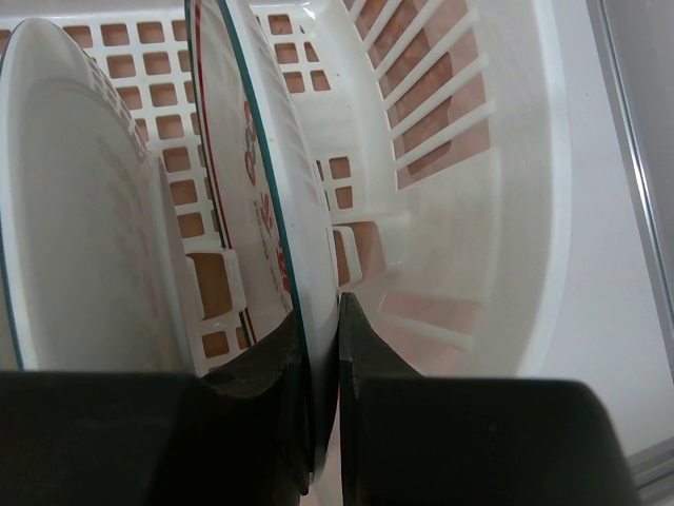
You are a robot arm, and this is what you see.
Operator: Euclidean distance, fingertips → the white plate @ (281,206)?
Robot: 70 millimetres
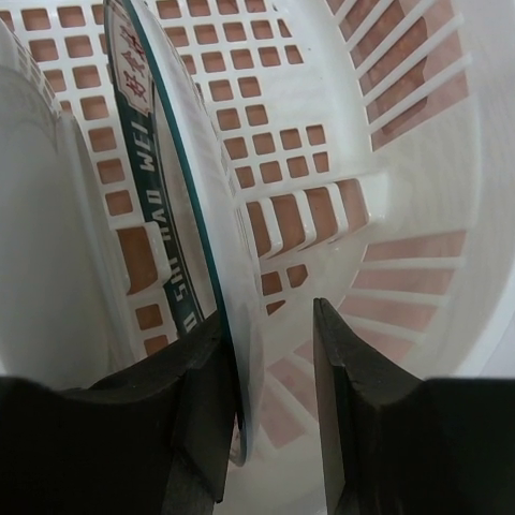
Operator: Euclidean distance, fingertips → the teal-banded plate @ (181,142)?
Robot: 71 millimetres
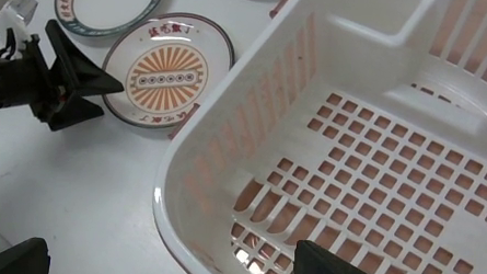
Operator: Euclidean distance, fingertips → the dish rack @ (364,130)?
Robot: 440 millimetres
